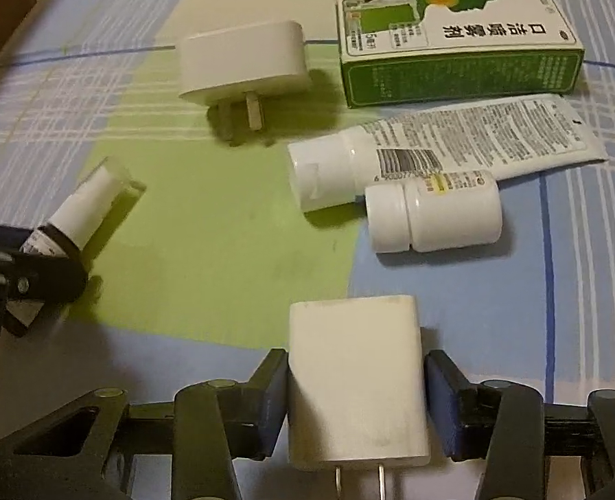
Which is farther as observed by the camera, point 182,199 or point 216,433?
point 182,199

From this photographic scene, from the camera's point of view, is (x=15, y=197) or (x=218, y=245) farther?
(x=15, y=197)

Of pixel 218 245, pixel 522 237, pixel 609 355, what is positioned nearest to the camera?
pixel 609 355

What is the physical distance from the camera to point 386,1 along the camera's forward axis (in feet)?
0.760

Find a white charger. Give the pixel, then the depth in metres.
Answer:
(354, 382), 0.130 metres

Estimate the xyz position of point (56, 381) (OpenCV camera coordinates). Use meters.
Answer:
(-0.104, 0.054, 0.189)

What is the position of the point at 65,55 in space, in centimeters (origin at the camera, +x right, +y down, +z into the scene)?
(-17.1, -13.2, 31.0)

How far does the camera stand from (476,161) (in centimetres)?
19.9

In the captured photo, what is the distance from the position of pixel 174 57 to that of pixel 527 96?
198 mm

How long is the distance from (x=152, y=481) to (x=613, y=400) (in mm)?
134

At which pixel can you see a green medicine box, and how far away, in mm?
(454, 51), 208 mm

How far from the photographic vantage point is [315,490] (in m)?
0.141

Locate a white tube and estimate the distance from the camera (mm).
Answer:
(441, 152), 200 mm

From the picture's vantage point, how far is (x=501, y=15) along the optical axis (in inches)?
8.51

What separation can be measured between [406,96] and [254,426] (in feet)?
0.592

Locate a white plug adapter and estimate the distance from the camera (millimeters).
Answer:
(246, 60), 205 millimeters

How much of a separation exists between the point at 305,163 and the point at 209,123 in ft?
0.272

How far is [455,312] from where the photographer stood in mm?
179

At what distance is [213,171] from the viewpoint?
0.232 meters

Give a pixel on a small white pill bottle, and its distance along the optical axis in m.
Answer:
(431, 217), 0.173 m

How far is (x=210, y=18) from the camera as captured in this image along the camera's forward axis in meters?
0.297

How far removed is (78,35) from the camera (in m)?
0.320
